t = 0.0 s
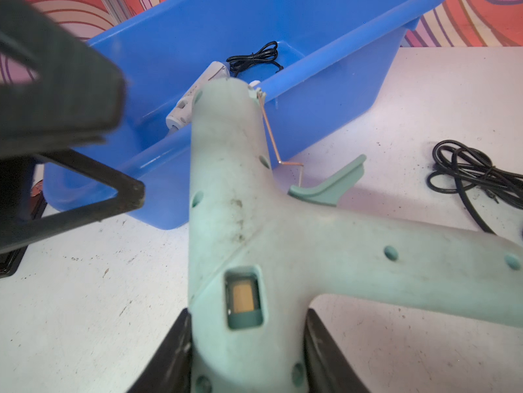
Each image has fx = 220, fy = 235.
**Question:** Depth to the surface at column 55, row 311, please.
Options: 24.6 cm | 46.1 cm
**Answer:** 24.6 cm

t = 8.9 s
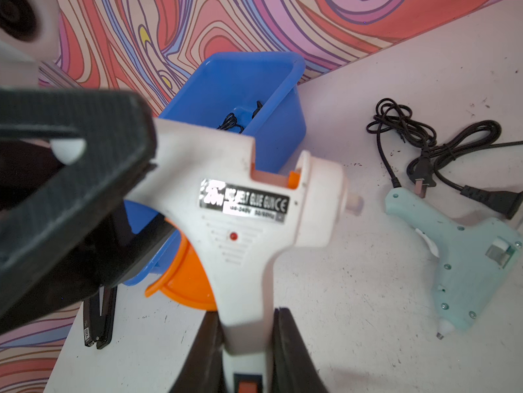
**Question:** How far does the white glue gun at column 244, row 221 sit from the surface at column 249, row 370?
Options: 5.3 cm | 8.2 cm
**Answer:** 5.3 cm

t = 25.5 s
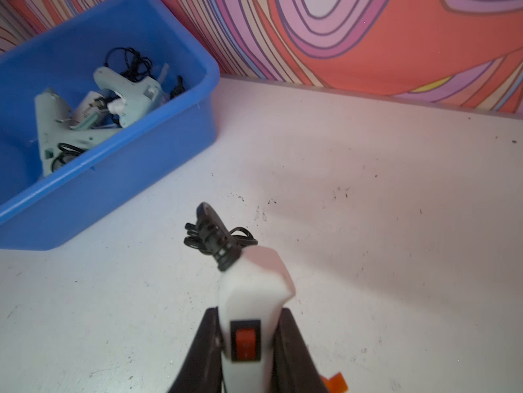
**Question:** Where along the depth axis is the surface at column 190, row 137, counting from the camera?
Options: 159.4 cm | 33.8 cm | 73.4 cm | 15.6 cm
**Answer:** 33.8 cm

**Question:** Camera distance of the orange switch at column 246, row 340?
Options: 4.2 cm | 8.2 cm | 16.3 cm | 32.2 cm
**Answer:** 8.2 cm

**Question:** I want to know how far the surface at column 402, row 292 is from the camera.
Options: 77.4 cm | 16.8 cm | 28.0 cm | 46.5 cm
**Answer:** 28.0 cm

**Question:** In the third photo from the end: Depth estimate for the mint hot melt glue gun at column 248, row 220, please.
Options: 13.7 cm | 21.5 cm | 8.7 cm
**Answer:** 8.7 cm

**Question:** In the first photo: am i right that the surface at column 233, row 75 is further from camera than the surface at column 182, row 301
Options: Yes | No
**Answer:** Yes

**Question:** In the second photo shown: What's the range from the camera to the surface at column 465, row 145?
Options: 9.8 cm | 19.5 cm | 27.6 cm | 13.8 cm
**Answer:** 27.6 cm

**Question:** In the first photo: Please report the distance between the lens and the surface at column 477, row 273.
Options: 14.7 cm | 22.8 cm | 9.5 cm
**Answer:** 9.5 cm

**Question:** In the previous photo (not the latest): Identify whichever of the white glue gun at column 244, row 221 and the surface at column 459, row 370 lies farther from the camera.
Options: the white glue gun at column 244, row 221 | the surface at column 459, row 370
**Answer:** the surface at column 459, row 370

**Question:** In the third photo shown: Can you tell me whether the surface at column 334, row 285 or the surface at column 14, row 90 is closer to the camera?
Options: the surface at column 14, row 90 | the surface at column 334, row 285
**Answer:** the surface at column 334, row 285

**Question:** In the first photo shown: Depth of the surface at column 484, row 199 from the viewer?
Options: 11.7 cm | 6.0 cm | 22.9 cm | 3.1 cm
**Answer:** 22.9 cm

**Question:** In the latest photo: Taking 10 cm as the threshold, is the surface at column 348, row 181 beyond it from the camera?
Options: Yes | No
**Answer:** Yes

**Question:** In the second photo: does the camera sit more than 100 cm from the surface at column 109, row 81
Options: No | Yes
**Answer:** No

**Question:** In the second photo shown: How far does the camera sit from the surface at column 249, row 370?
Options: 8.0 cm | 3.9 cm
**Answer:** 8.0 cm

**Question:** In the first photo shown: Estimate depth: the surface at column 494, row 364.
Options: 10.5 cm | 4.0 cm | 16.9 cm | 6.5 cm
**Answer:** 16.9 cm

